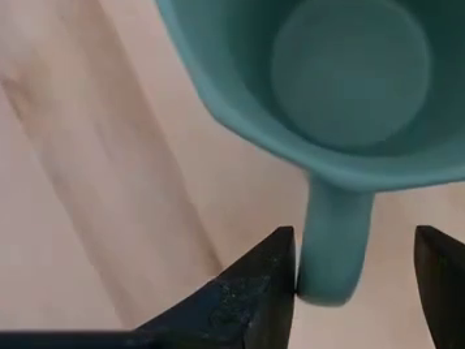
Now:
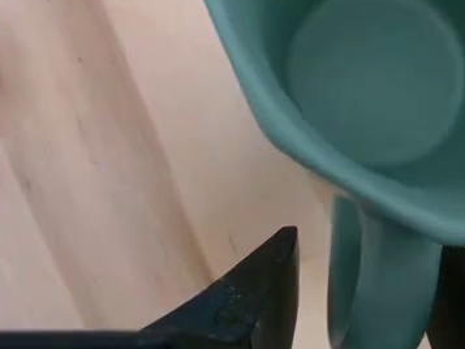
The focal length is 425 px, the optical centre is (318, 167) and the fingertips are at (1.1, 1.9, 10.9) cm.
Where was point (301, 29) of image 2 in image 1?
[282, 31]
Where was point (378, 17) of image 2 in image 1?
[351, 17]
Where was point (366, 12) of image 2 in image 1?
[340, 13]
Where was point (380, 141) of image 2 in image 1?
[357, 126]
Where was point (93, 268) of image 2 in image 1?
[119, 255]
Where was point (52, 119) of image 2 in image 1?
[75, 124]
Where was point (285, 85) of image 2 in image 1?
[266, 84]
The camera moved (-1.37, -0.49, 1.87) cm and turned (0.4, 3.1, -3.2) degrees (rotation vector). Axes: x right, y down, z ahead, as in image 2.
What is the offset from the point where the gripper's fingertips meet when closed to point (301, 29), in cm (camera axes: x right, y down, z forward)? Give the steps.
Same point in image 1: (282, 31)
Lens distortion: small
Corrected for the turn = (282, 31) rotated by (-0.4, -3.1, 3.2) degrees = (266, 31)
Parallax in x = 266 - 301 = -35 px
Pixels from centre = 266 - 318 = -52 px
Depth = (focal length * move right - pixels from centre * move ahead) / parallax = (425 * (-1.37) - (-52) * 1.87) / (-35) = (-582.25 - (-97.24)) / (-35) = -485.01 / (-35) = 13.9 cm
Right of the camera = (x - centre x) * depth / focal length = (301 - 318) * 13.9 / 425 = -0.6 cm
Down from the camera = (y - centre y) * depth / focal length = (29 - 167) * 13.9 / 425 = -4.5 cm
Offset = (right, down, depth) - fingertips = (-0.6, -4.5, 13.9) - (1.1, 1.9, 10.9) = (-1.7, -6.4, 3.0) cm
Between the fingers? no
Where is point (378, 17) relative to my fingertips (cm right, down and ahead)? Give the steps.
Same point in image 1: (351, 17)
Lens distortion: small
Corrected for the turn = (351, 17) rotated by (-0.4, -3.1, 3.2) degrees = (336, 22)
Parallax in x = 336 - 378 = -42 px
Pixels from centre = 336 - 318 = 18 px
Depth = (focal length * move right - pixels from centre * move ahead) / parallax = (425 * (-1.37) - 18 * 1.87) / (-42) = (-582.25 - 33.66) / (-42) = -615.91 / (-42) = 14.7 cm
Right of the camera = (x - centre x) * depth / focal length = (378 - 318) * 14.7 / 425 = 2.1 cm
Down from the camera = (y - centre y) * depth / focal length = (17 - 167) * 14.7 / 425 = -5.2 cm
Offset = (right, down, depth) - fingertips = (2.1, -5.2, 14.7) - (1.1, 1.9, 10.9) = (1.0, -7.1, 3.8) cm
Between the fingers? no
